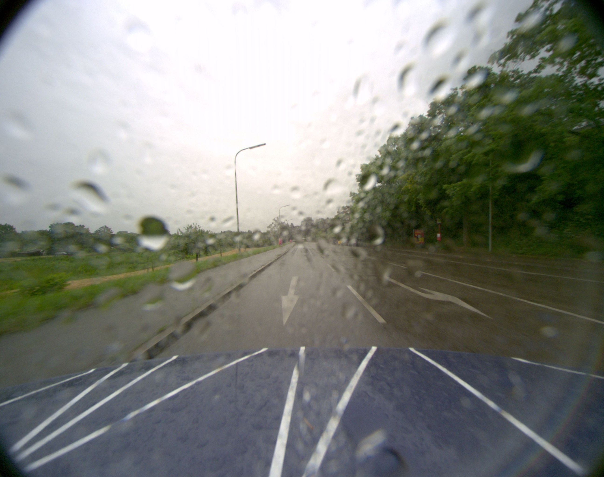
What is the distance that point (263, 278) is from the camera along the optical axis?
9.03 meters

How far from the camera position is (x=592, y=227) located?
1268cm

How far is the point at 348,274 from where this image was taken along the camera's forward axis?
9.48 meters

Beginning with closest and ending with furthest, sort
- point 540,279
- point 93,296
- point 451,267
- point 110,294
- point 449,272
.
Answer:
point 93,296 < point 110,294 < point 540,279 < point 449,272 < point 451,267

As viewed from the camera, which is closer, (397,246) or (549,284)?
(549,284)

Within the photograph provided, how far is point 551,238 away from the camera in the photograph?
13918 mm

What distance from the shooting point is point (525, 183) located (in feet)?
60.0

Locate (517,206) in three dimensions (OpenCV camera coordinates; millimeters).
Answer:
(16609, -2664, 16419)

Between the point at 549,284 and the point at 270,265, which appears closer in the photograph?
the point at 549,284

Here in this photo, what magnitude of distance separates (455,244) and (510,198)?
19.7ft

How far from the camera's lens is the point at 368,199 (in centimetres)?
2500

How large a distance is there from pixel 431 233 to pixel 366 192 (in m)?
10.2

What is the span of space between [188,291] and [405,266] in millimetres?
10270

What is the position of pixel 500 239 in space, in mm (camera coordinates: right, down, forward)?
(16152, -145, 17361)

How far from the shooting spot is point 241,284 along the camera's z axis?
24.6 ft

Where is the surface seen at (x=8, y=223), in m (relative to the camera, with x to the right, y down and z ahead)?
(-104.93, -6.06, 75.56)

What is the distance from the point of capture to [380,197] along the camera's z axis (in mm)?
27096

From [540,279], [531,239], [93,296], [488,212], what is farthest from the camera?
[488,212]

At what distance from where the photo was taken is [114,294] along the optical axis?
5337 mm

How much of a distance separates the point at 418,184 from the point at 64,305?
22724mm

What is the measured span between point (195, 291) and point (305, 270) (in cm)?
569

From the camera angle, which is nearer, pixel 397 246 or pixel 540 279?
pixel 540 279

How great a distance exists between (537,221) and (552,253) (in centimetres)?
568
